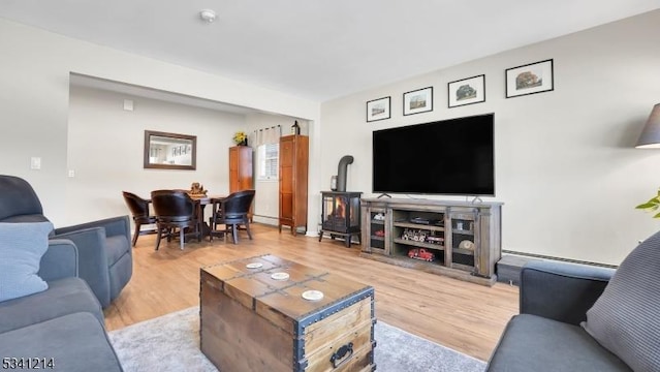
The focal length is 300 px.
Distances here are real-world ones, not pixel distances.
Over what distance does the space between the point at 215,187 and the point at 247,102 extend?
2953 mm

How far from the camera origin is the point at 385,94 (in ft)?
14.3

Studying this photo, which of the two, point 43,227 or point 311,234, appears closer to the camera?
point 43,227

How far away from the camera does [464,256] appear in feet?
10.2

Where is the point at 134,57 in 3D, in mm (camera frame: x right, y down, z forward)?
(-2171, -1429, 3307)

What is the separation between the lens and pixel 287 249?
426 cm

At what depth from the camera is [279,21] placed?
266 cm

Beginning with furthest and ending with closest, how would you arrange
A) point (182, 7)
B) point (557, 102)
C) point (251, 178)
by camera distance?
point (251, 178) → point (557, 102) → point (182, 7)

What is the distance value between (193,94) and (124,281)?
2340 mm

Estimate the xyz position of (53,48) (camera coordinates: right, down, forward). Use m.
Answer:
(-2.67, -1.33, 2.86)

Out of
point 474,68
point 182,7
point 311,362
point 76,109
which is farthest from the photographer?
point 76,109

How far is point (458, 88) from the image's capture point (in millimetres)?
3620

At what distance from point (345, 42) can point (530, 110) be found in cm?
205

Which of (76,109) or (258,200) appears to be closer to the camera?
(76,109)

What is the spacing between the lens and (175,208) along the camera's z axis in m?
4.11

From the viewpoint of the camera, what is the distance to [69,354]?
85cm

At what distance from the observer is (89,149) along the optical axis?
4.97 metres

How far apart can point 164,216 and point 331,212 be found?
238 centimetres

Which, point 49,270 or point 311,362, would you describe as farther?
point 49,270

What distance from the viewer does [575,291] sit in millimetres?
1242

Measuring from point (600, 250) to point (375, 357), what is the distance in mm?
2469

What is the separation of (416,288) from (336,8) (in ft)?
8.38

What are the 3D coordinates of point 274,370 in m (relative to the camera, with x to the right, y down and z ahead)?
(-0.22, 0.74, 1.20)
